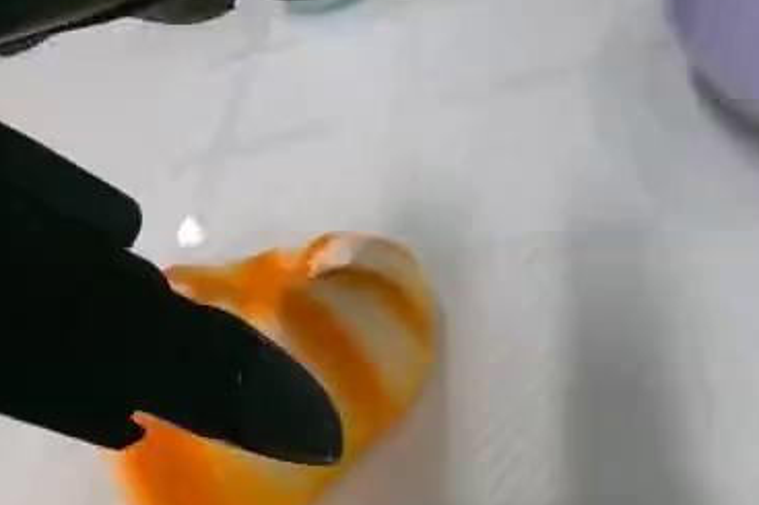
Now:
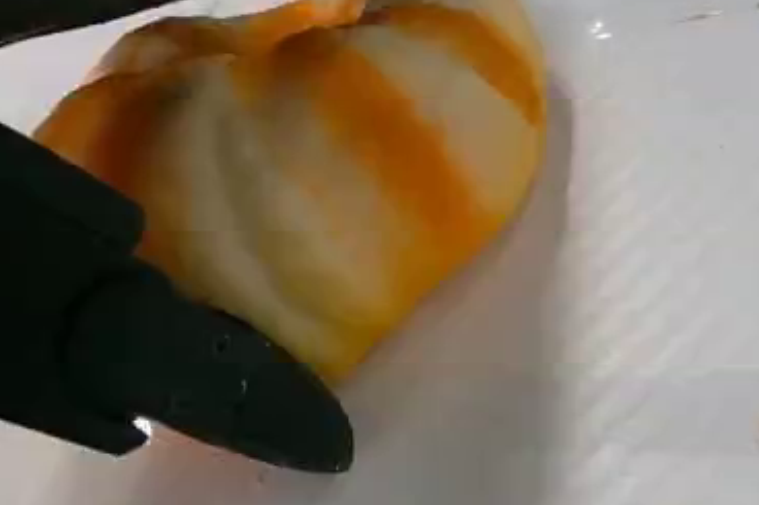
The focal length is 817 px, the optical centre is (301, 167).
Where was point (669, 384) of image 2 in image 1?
[509, 503]
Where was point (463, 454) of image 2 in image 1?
out of view
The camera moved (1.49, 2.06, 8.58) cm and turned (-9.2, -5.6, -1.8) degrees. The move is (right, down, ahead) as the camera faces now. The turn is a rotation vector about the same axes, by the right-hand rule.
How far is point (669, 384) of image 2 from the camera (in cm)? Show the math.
Same point in image 1: (509, 503)
Lens distortion: small
Without the rotation = (509, 503) rotated by (9.2, 5.6, 1.8) degrees = (575, 372)
Disparity in x = 575 - 669 = -94 px
Pixels from centre = 575 - 301 = 274 px
Depth = (focal length × move right - pixels from centre × move ahead) / disparity = (817 × 1.49 - 274 × 8.58) / (-94) = (1217.33 - 2350.92) / (-94) = -1133.59 / (-94) = 12.1 cm
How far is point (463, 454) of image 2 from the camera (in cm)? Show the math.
Same point in image 1: out of view, so can't triangulate
Estimated depth ≈ 12.4 cm
